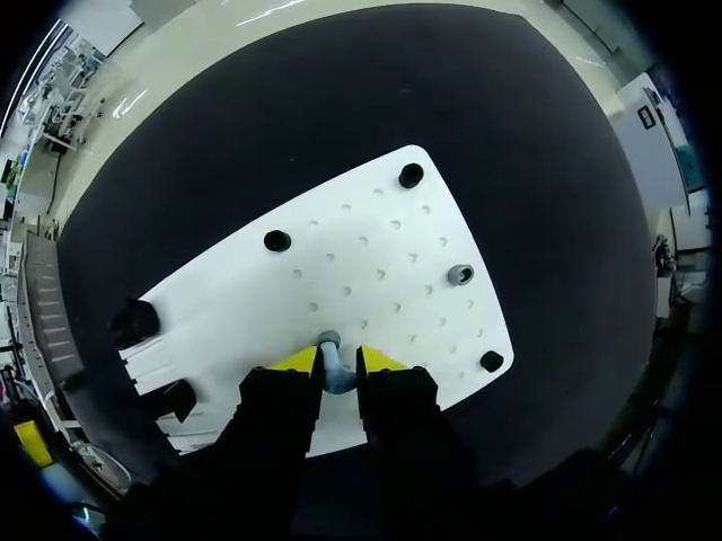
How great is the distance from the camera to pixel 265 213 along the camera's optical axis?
0.136 metres

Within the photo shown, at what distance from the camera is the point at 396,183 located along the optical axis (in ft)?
0.430

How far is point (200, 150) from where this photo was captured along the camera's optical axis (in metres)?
0.141

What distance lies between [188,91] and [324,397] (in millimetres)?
284

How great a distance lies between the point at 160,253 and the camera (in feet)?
0.454

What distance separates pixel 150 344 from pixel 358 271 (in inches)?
6.74

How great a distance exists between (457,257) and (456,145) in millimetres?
76

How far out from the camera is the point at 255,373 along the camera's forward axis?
0.084 m

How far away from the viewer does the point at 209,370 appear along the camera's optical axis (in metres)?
0.130

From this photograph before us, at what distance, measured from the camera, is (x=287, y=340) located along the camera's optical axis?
129 mm

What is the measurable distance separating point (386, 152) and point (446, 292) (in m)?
0.091

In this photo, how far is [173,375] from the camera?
0.130 meters

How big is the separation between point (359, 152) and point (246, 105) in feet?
0.327

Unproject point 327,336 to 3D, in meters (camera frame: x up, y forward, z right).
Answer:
(-0.040, 0.126, -0.011)

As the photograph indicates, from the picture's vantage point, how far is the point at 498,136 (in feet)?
0.437

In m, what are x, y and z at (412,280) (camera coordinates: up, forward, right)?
(-0.009, 0.129, 0.036)

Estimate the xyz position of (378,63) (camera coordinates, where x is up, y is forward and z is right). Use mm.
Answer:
(159, 139, 24)

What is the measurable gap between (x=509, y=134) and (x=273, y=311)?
210 mm
